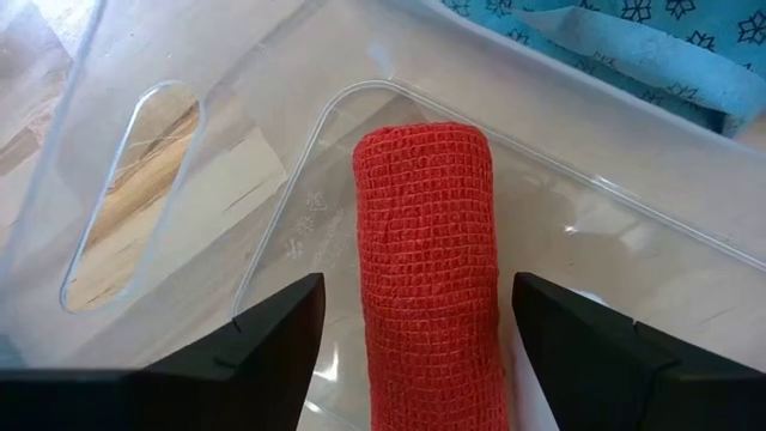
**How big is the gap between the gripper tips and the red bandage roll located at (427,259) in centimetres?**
2 cm

